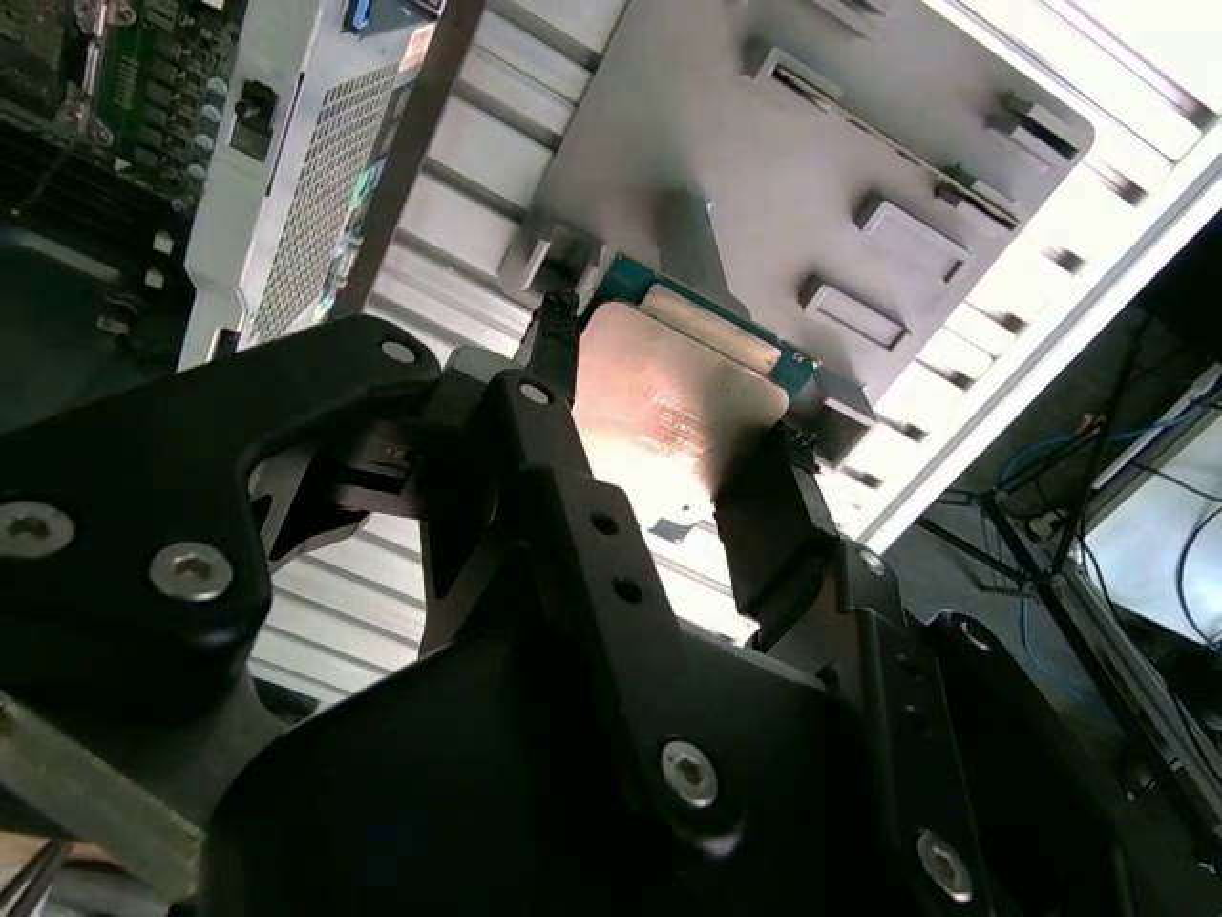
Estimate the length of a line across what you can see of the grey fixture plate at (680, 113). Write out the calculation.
Actual size: about 21.4 cm
Edges: (614, 40), (996, 256)
Size in the image = sqrt((996 - 614)^2 + (256 - 40)^2) = 439 px
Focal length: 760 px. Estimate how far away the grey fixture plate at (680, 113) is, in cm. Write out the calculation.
Distance from the camera = focal length * actual size / size in the image = 760 * 21.4 / 439 = 37.0 cm
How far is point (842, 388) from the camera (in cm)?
40.2
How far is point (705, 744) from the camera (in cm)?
6.6
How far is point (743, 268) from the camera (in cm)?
38.7
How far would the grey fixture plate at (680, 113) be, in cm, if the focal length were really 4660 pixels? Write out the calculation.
Distance from the camera = focal length * actual size / size in the image = 4660 * 21.4 / 439 = 227.2 cm
